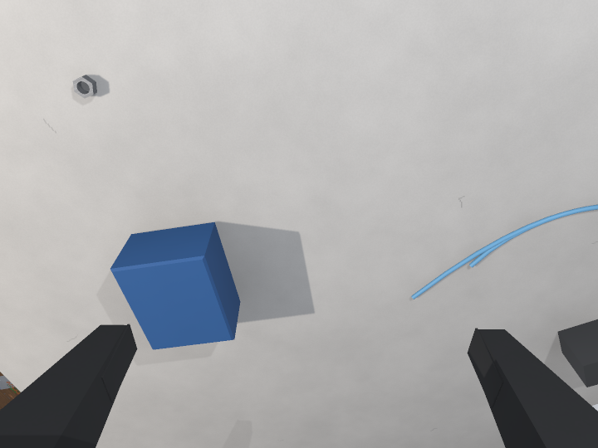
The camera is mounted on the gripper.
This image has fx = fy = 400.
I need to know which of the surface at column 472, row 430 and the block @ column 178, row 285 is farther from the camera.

the surface at column 472, row 430

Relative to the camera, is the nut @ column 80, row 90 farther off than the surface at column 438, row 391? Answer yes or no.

no

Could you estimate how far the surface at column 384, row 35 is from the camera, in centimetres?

20.0 cm

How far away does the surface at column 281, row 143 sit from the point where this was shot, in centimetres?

22.9 cm

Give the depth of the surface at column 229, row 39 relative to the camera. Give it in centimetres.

19.9 cm

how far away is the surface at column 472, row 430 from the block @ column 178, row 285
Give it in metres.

0.330 m

